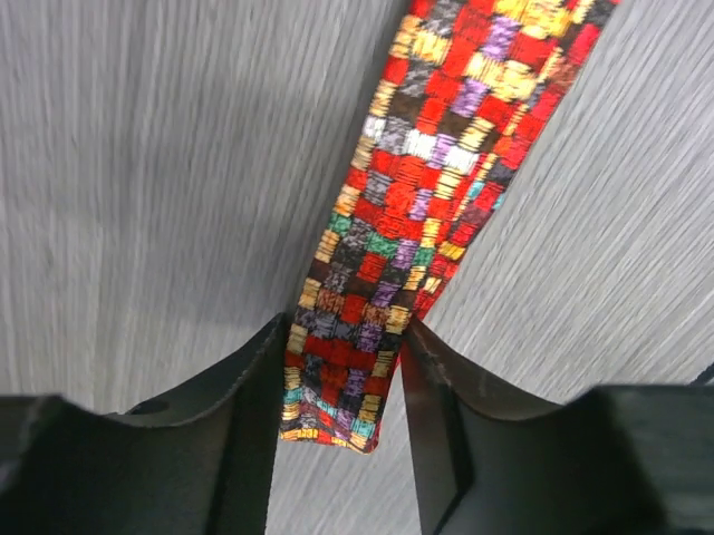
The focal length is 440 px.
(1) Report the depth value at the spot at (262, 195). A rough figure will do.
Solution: 13 centimetres
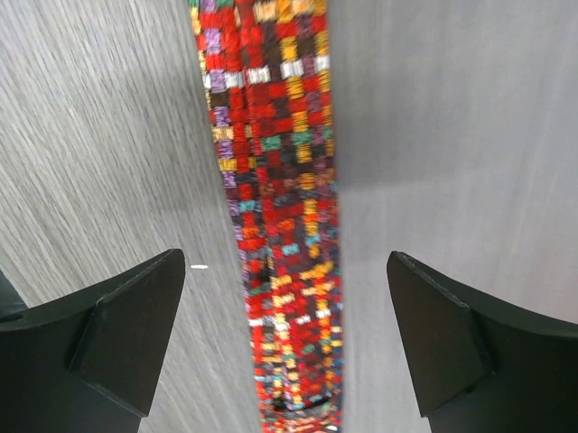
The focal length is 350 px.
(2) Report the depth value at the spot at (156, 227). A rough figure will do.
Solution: 18 centimetres
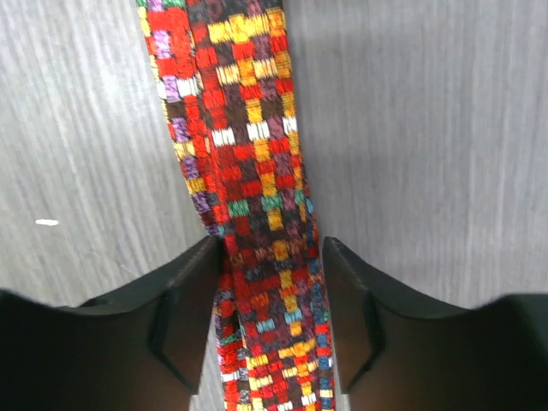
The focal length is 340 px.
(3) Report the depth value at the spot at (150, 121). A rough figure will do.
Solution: 13 centimetres
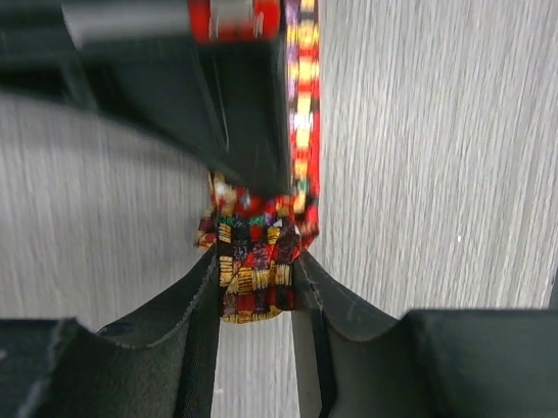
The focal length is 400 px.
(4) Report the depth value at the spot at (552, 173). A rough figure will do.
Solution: 20 centimetres
